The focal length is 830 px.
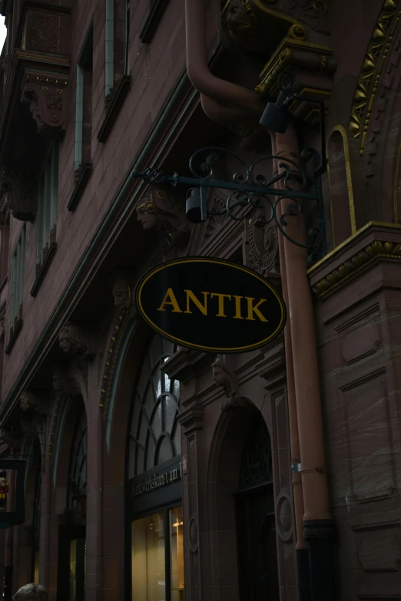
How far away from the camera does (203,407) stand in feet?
31.1

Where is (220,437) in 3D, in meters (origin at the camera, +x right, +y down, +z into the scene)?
(0.22, 1.50, 9.05)

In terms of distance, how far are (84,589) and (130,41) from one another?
33.2 feet

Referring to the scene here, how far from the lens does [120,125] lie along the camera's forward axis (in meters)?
12.1

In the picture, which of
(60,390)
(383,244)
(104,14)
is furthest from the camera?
(60,390)

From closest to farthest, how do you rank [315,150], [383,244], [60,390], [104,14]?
1. [383,244]
2. [315,150]
3. [104,14]
4. [60,390]

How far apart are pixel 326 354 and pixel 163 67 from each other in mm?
5296

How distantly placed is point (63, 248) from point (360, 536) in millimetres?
11016

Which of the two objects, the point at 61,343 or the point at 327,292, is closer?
the point at 327,292

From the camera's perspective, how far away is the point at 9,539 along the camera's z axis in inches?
869

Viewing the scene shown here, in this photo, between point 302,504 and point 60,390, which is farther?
point 60,390

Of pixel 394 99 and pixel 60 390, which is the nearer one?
pixel 394 99

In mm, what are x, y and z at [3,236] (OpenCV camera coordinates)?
(-7198, -2357, 30297)

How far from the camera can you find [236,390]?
8570mm

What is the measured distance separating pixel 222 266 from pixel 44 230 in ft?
43.2

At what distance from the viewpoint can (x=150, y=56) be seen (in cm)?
1099

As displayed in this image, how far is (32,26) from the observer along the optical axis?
57.0ft

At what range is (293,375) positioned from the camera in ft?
21.7

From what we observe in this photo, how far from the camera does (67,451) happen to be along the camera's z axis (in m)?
17.7

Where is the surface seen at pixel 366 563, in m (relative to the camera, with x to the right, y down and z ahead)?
(1.14, 1.81, 5.70)

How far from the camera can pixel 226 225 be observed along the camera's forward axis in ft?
29.9

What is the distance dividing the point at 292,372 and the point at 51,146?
13.4m

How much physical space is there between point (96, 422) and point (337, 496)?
8455mm
